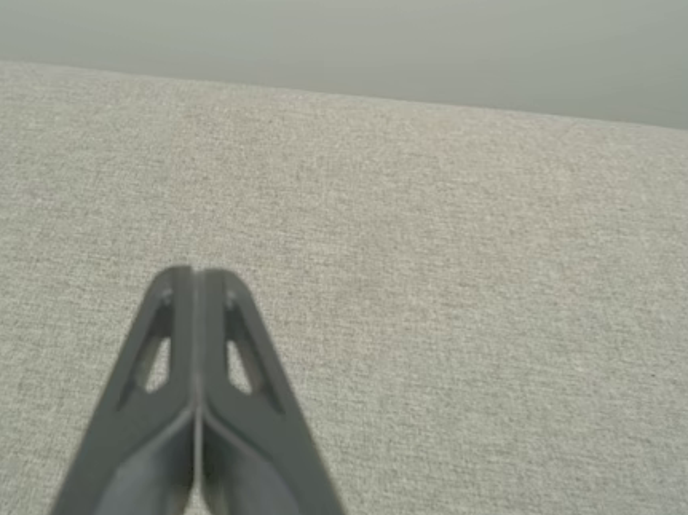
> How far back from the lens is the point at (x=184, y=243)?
roughly 319 millimeters
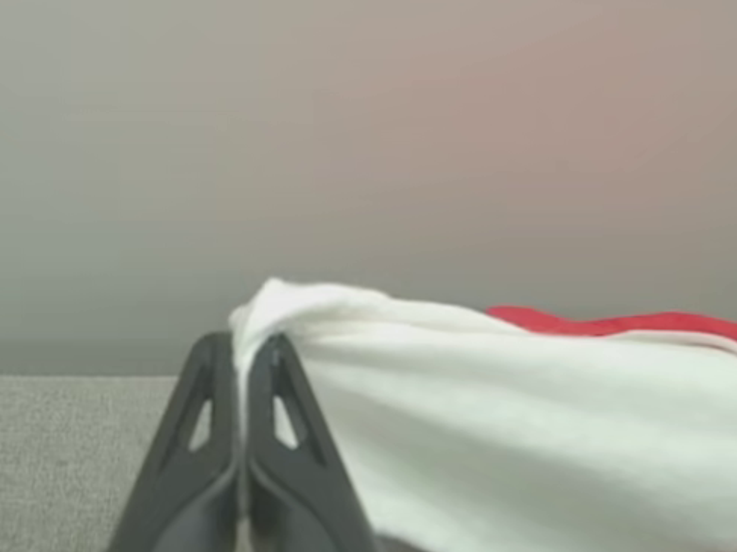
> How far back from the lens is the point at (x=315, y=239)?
roughly 487 millimeters
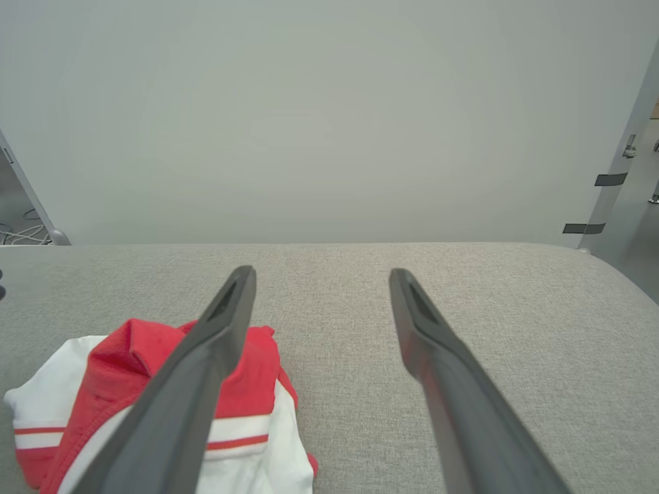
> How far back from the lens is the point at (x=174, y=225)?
roughly 749 millimeters
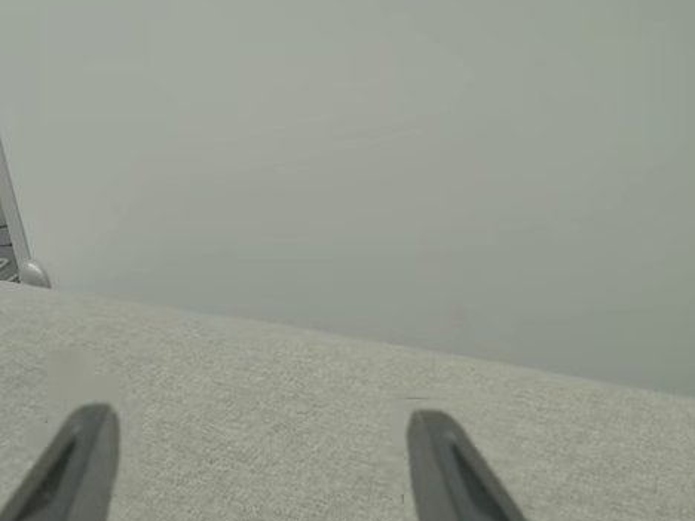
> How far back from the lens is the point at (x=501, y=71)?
roughly 517 millimeters
